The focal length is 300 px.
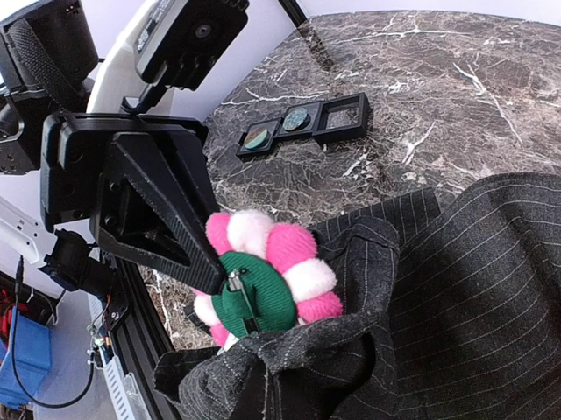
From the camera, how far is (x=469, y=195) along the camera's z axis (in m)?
0.15

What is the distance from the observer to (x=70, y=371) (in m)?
0.44

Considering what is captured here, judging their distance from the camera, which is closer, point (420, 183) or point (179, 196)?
point (179, 196)

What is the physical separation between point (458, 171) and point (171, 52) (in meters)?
0.28

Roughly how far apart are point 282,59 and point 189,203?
0.59 meters

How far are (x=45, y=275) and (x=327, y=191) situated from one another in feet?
2.33

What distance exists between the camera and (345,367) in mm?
105

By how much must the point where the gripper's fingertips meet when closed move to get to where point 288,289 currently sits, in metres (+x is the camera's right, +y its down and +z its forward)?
(0.005, -0.025, 0.007)

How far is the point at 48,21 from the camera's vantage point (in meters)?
0.12

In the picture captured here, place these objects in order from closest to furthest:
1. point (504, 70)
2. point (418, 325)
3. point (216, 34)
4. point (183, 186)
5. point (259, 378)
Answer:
point (259, 378), point (216, 34), point (183, 186), point (418, 325), point (504, 70)

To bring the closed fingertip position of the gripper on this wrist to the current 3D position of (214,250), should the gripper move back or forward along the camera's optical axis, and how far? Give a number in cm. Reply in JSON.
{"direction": "forward", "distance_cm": 2.3}

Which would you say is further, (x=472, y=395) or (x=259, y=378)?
(x=472, y=395)

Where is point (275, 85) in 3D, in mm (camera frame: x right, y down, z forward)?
(6, -245, 552)

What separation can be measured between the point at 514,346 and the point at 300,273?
136 mm

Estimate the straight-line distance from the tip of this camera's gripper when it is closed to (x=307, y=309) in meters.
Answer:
0.02

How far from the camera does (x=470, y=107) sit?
11.26 inches

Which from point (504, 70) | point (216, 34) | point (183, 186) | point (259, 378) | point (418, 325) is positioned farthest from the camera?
point (504, 70)

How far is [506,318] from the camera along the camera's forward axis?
4.81 inches

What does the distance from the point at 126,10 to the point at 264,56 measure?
0.34 m

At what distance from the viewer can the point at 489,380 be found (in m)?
0.12

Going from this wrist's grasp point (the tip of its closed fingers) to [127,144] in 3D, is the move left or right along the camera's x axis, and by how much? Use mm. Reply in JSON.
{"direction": "left", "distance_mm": 64}

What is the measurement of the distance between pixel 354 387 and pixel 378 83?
40.5 centimetres

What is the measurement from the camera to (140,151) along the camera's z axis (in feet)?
0.40

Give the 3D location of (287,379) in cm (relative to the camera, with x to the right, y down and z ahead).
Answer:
(0.4, 4.6, 7.3)

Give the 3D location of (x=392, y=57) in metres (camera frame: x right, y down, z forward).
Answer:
(0.190, -0.244, 0.409)

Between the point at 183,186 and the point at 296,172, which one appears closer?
the point at 183,186

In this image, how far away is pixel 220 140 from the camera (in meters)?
0.55
